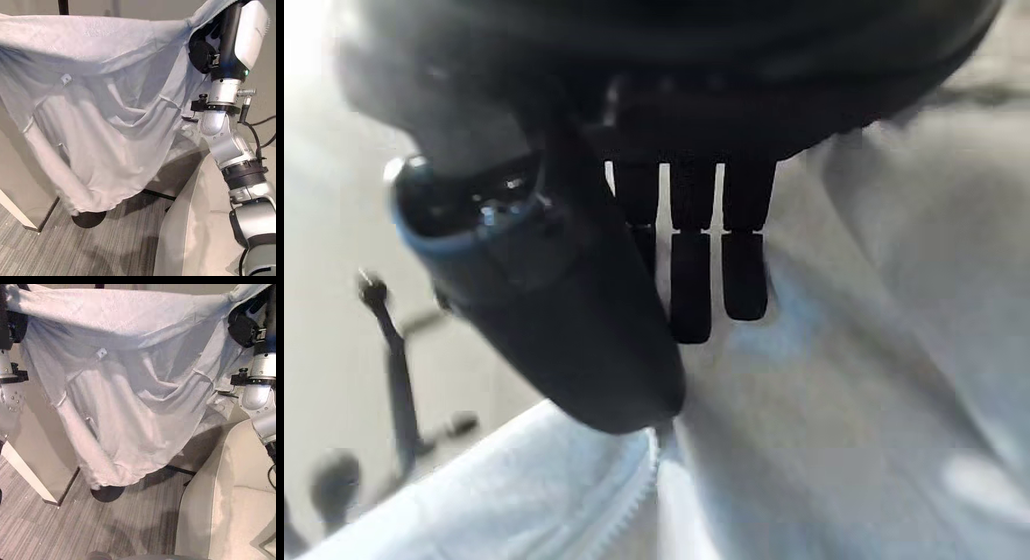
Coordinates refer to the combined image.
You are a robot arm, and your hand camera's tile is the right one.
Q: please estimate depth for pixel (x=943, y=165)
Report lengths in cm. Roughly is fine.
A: Looks like 11 cm.
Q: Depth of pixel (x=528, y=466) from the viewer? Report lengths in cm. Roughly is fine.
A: I'd say 11 cm.
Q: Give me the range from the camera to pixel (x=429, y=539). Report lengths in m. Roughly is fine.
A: Approximately 0.12 m.
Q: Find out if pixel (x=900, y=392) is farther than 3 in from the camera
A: yes
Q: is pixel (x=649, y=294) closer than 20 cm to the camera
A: yes
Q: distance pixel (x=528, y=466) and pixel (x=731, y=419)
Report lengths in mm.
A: Roughly 67 mm.
